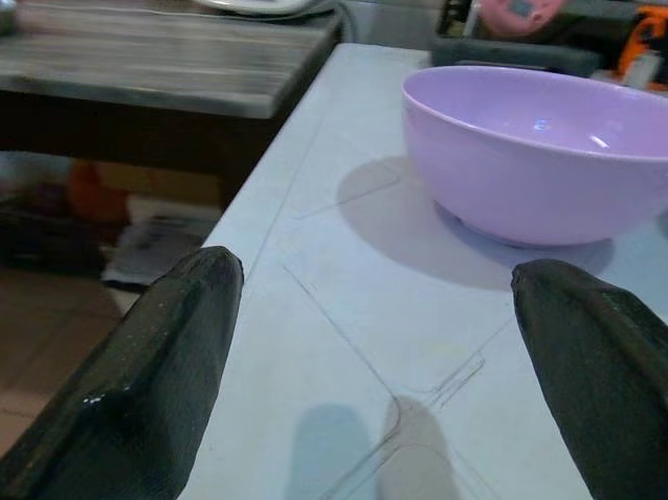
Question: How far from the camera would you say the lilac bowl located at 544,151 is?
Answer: About 153 mm.

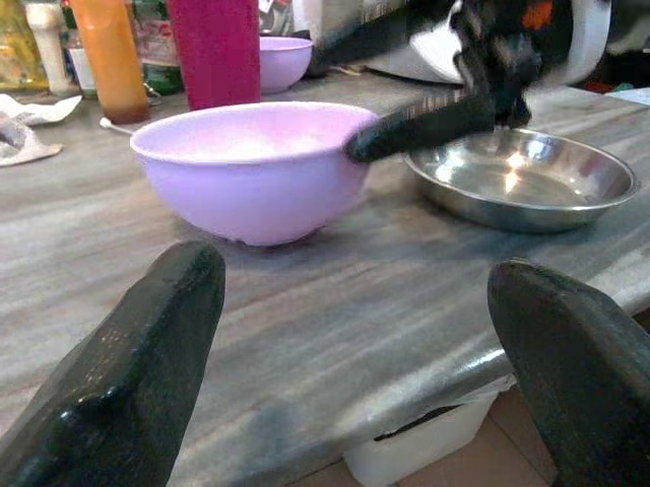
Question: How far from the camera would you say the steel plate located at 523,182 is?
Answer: About 315 mm.

